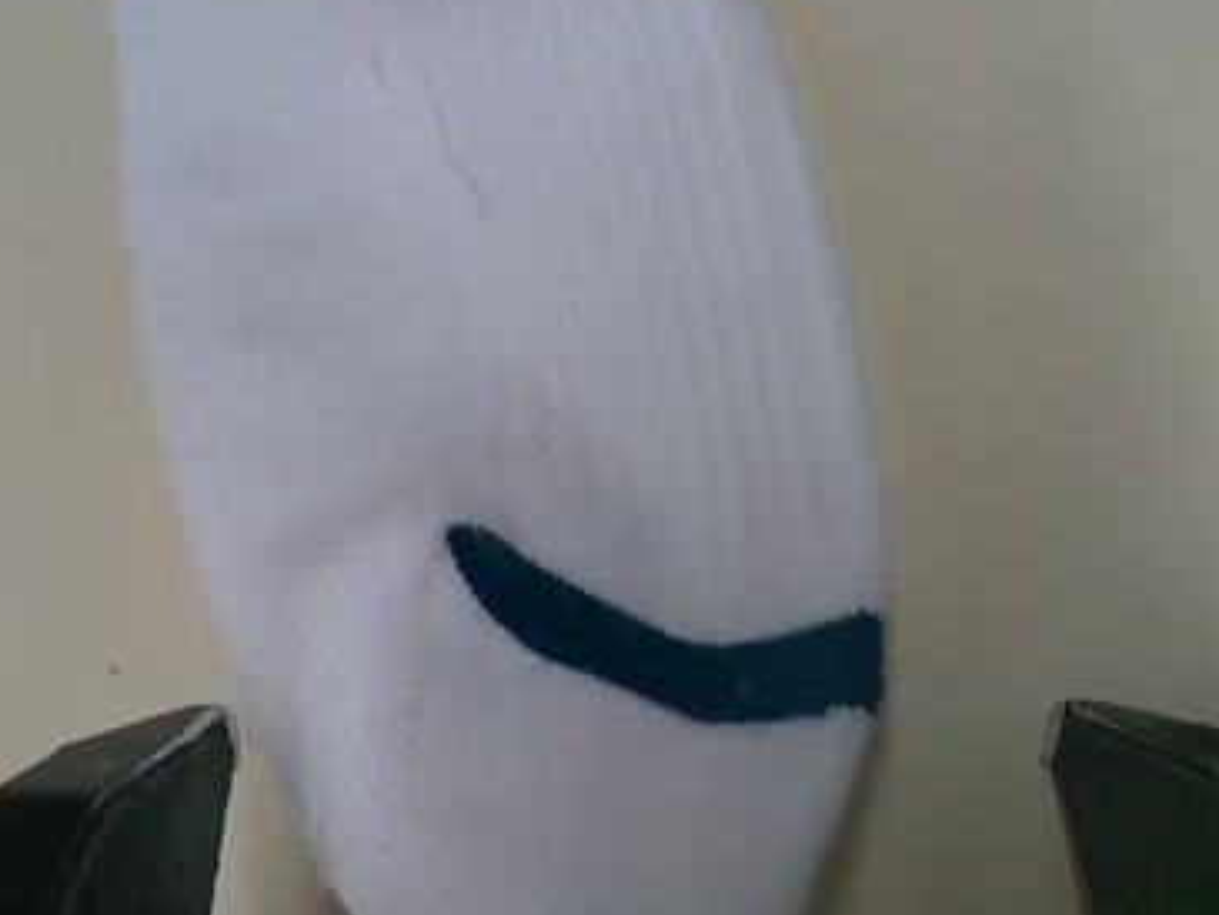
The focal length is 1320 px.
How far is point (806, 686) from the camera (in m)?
0.104
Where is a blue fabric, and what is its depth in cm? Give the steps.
Position in the image: (823, 669)
Endpoints: (475, 599), (883, 687)
Apparent size = √((883 − 475)² + (687 − 599)²) = 417 px
True size ≈ 3.3 cm
Distance from the camera = focal length × true size / apparent size = 1320 × 3.3 / 417 = 10.4 cm
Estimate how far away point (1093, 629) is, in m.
0.103
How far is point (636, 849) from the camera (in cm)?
10.0
